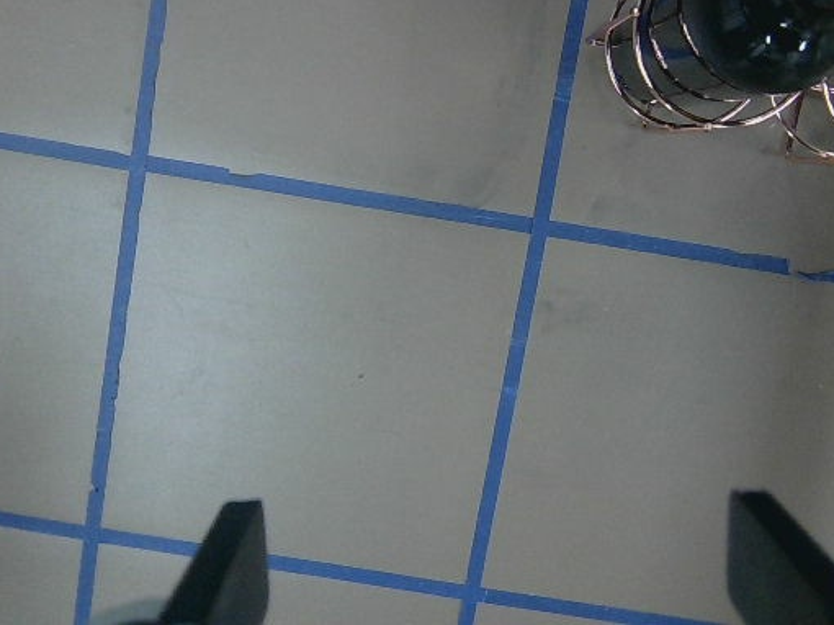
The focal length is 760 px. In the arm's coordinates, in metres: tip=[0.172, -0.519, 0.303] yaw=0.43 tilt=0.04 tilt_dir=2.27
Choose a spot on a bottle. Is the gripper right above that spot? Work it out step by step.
Bottle: at (771, 10)
Going straight down, the gripper lands at: (462, 301)
Error right in the image ≈ 0.109 m
Error up in the image ≈ 0.132 m
Image right, in the arm's axes = (cos(yaw), sin(yaw)) = (cos(0.43), sin(0.43)) = (0.909, 0.417)
Image up, in the arm's axes = (-sin(yaw), cos(yaw)) = (-0.417, 0.909)
Move = error right × image right + error up × image up = 0.109 × (0.909, 0.417) + 0.132 × (-0.417, 0.909) = (0.044, 0.165) m
Target = tip + move = (0.172, -0.519) + (0.044, 0.165) = (0.216, -0.354) m
Distance to move = √(0.044² + 0.165²) = 0.171 m
Lined up (within 0.02 m)? 0.171 ≥ 0.02, so no
